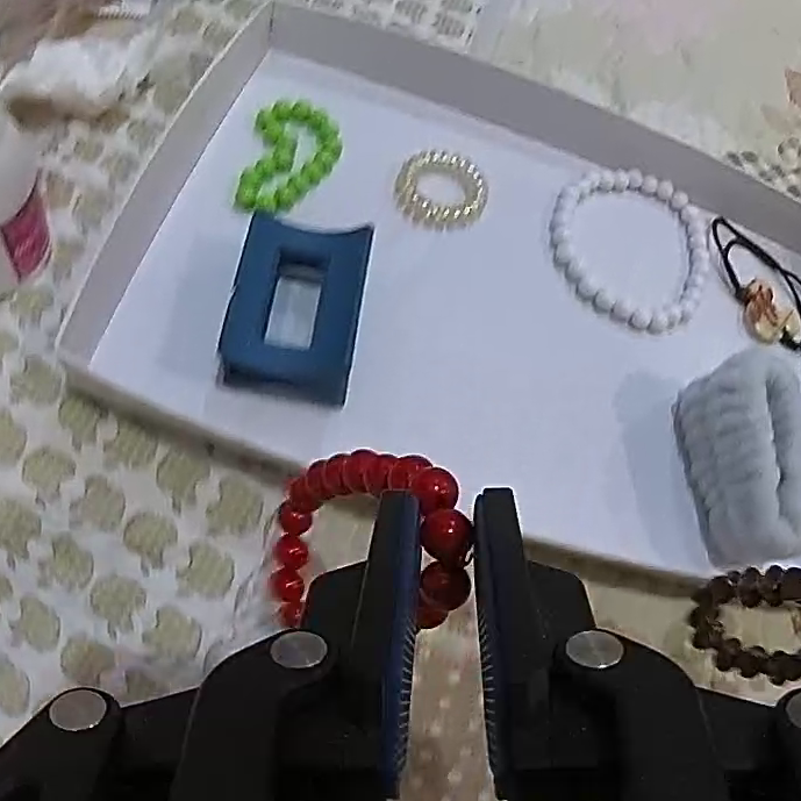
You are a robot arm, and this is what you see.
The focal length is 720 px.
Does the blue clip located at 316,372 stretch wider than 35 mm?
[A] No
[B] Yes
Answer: [B]
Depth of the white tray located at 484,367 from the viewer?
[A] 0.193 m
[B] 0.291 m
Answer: [B]
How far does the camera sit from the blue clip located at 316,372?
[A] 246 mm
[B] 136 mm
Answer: [A]
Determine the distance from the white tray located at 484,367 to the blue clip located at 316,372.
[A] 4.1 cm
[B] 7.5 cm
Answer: [B]
